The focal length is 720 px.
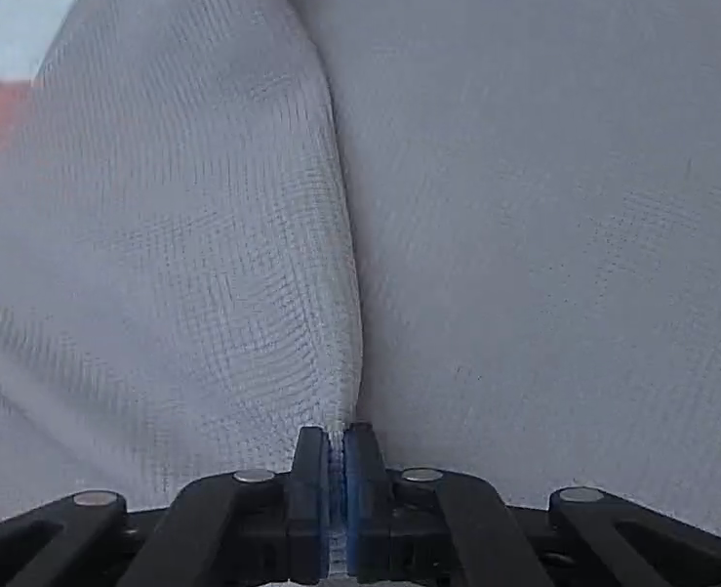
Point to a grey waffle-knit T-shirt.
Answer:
(586, 111)

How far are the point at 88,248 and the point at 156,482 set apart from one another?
0.078m

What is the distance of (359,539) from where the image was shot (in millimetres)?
95

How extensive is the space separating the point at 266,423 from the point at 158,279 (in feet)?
0.182

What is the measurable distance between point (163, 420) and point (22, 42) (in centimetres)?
22.9

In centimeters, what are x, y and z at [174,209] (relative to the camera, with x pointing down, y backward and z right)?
(-2.4, -20.7, -5.3)

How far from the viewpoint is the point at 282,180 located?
19.8 cm

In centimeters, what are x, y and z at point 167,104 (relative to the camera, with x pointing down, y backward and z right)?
(-5.9, -22.3, -6.1)

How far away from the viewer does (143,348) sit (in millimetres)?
192

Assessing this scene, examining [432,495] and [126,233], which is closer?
[432,495]

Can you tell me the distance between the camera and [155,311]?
19.5cm

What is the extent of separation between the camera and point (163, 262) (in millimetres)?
200

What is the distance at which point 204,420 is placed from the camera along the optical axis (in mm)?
177

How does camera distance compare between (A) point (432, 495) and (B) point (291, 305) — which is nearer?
(A) point (432, 495)

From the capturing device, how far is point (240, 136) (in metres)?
0.207

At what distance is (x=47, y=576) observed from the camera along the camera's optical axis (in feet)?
0.221

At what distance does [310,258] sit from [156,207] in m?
0.055

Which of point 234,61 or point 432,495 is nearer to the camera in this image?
point 432,495
